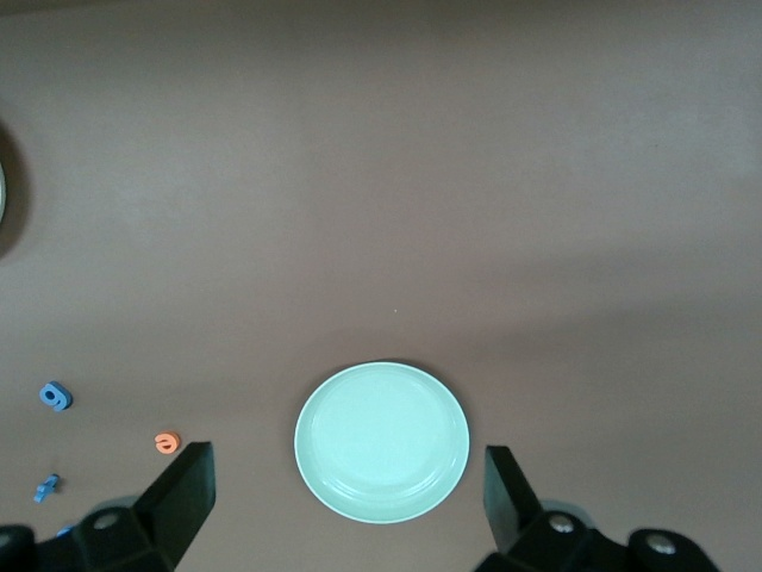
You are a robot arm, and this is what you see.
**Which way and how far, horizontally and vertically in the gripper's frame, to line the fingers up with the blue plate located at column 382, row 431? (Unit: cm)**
1.3 cm right, 15.3 cm down

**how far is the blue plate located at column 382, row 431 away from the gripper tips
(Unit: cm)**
About 39.4 cm

